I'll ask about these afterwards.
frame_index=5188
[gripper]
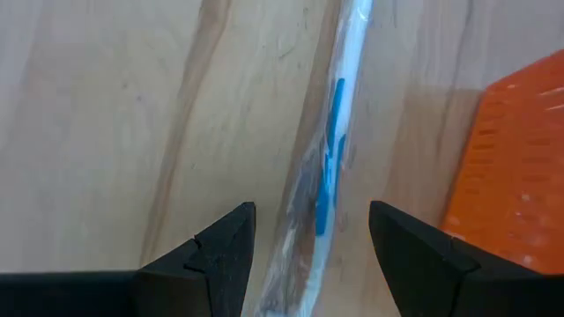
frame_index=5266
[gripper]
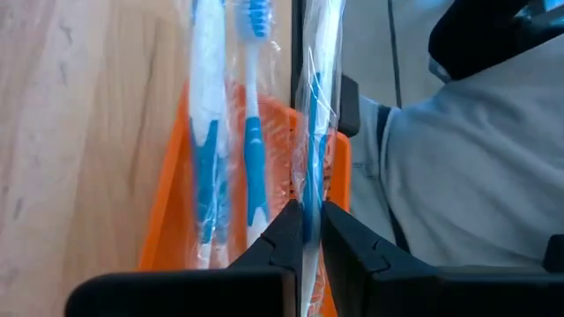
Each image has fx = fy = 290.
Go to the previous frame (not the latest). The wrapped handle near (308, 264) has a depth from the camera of 119 mm.
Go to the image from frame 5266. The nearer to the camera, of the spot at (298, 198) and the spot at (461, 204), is the spot at (298, 198).
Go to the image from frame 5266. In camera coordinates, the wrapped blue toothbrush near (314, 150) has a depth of 101 mm.
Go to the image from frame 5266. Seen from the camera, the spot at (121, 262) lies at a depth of 146 mm.
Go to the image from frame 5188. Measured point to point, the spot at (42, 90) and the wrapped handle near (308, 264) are 114 mm apart.
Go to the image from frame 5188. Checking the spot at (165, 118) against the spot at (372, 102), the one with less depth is the spot at (165, 118).
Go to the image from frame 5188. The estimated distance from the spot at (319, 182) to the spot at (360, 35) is 65 mm.
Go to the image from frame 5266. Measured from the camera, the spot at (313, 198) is 99 mm away.
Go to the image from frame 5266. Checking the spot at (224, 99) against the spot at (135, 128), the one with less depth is the spot at (224, 99).
